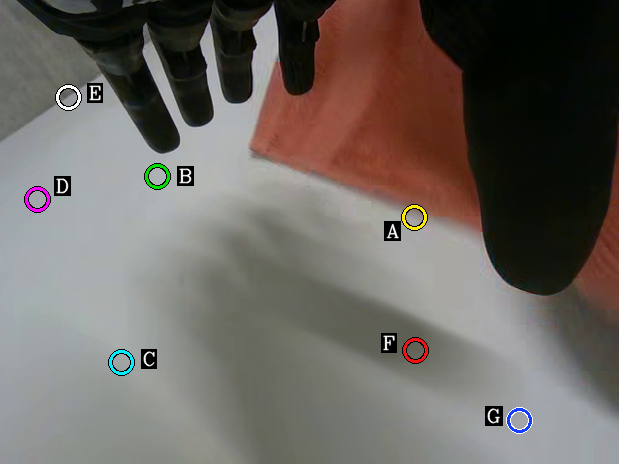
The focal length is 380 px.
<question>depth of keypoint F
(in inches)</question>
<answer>In camera coordinates, keypoint F has a depth of 6.1 in.</answer>
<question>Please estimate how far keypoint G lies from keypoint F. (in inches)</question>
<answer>The actual distance between keypoint G and keypoint F is close to 1.7 in.</answer>
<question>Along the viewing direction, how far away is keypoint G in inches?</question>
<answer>The depth of keypoint G is 5.2 in.</answer>
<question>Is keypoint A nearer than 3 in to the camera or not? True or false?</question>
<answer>false</answer>
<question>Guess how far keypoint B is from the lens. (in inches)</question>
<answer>From the viewpoint of this photo, keypoint B is 12.2 in away.</answer>
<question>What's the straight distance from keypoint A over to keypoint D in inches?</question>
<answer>The distance separating keypoint A and keypoint D is roughly 13.8 in.</answer>
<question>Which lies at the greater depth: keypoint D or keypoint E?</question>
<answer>Of keypoint D and keypoint E, the one with the larger depth is keypoint E.</answer>
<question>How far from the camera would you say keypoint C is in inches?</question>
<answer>Measured from the camera, keypoint C is 7.5 in away.</answer>
